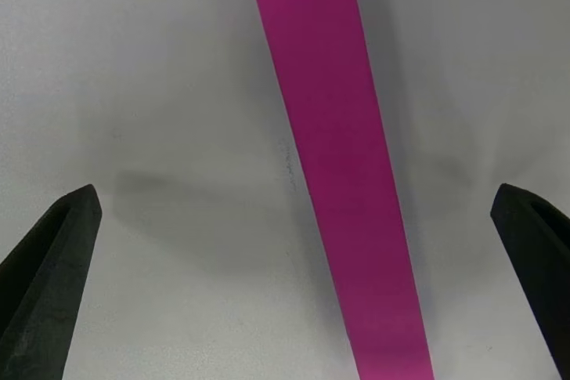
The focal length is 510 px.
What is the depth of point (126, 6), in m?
0.113
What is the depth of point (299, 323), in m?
0.144
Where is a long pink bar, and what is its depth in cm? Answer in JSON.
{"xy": [310, 17], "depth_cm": 10.5}
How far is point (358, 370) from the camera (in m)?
0.137
